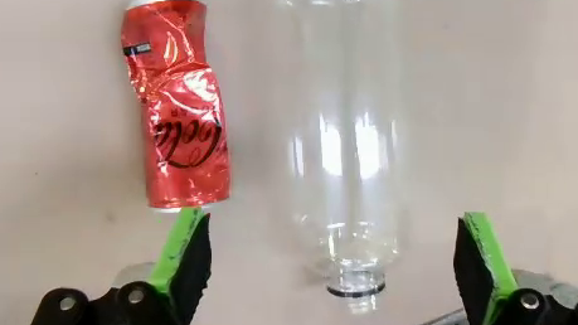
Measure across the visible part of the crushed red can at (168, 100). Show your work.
Actual span ≈ 4.6 cm
Endpoints: (141, 105), (219, 92)
Span in the image = sqrt((219 - 141)^2 + (105 - 92)^2) = 79 px
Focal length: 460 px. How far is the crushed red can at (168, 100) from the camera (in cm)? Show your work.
Depth = focal length * actual span / span in the image = 460 * 4.6 / 79 = 26.8 cm
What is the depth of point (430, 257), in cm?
37.1
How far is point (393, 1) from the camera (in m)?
0.357
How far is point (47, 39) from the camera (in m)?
0.264
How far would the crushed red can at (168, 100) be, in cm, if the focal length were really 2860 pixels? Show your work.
Depth = focal length * actual span / span in the image = 2860 * 4.6 / 79 = 166.5 cm
